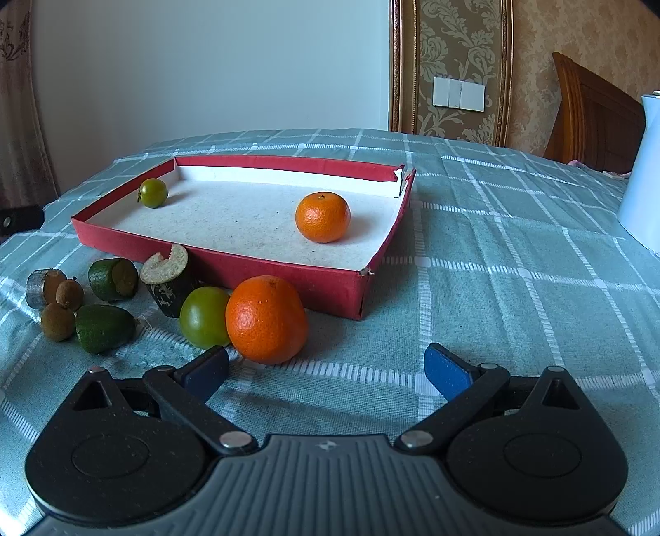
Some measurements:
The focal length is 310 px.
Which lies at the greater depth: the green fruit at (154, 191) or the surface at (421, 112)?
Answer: The surface at (421, 112)
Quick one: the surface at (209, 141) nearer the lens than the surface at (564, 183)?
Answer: Nope
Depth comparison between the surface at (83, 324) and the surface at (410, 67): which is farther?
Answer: The surface at (410, 67)
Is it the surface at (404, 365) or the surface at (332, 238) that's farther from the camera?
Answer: The surface at (332, 238)
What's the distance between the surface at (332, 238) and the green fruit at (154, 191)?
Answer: About 22.2 cm
